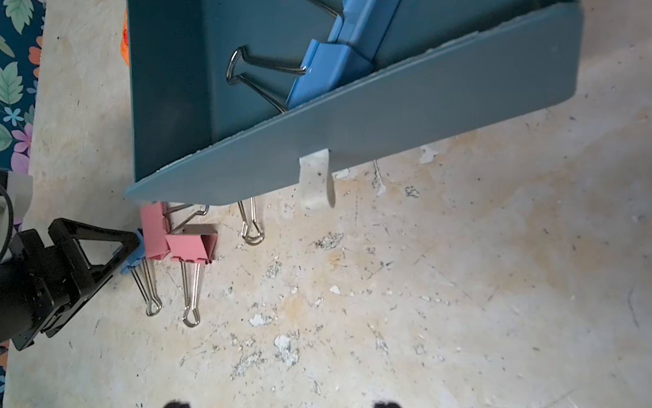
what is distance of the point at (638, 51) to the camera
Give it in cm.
20
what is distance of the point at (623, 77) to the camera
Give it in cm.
20
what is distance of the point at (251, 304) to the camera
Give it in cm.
30
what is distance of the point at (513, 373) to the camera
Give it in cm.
21
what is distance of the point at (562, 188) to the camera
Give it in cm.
21
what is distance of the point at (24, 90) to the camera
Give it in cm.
68
